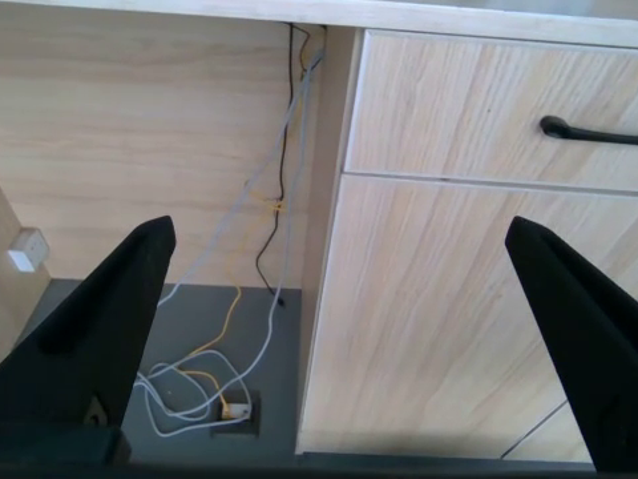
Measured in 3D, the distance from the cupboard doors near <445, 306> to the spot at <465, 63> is 13 inches.
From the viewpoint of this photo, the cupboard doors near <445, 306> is 22 inches away.
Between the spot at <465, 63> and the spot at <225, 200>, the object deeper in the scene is the spot at <225, 200>.
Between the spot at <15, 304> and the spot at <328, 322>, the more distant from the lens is the spot at <15, 304>.
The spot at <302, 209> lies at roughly 45 inches from the camera.
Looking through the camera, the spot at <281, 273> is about 52 inches away.
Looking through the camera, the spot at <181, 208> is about 45 inches away.
